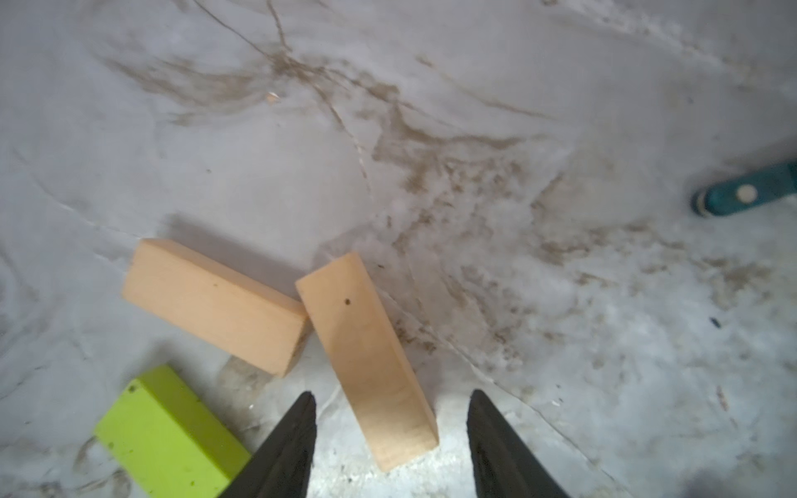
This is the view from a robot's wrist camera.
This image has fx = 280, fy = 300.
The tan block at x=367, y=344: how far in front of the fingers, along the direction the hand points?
1.7 cm
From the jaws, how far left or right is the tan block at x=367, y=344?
0.8 cm to the left
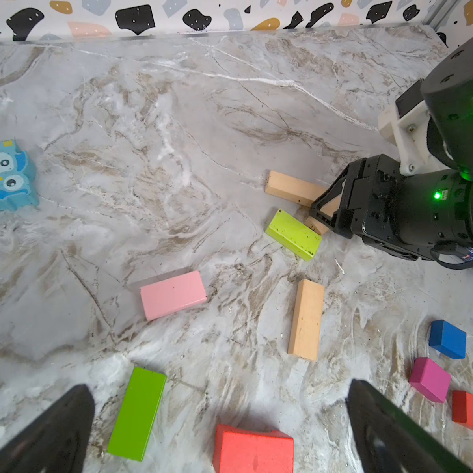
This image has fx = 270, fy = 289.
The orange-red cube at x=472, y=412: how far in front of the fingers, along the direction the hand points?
10.9 cm
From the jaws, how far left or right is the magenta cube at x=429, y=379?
21.6 cm to the right
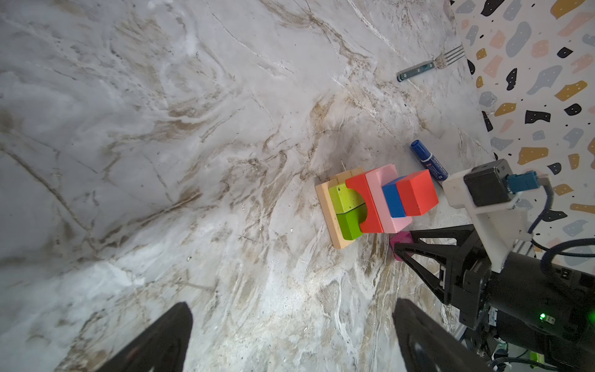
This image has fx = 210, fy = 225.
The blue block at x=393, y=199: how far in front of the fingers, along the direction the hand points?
10.9 cm
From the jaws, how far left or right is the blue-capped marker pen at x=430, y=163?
23.4 cm to the right
